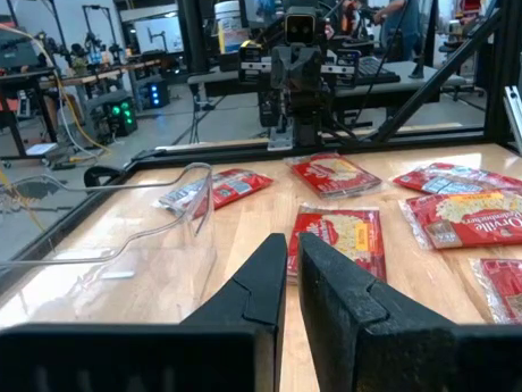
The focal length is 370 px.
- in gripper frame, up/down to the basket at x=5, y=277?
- Down 155 millimeters
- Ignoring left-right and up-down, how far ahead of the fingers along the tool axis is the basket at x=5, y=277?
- 222 millimeters
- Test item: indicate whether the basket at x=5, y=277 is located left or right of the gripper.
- Left
